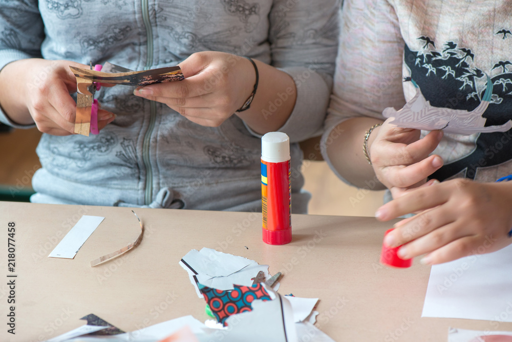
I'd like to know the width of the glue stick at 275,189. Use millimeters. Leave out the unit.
27
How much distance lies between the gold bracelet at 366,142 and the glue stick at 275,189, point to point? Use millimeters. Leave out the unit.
156
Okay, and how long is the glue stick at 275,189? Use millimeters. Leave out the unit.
101
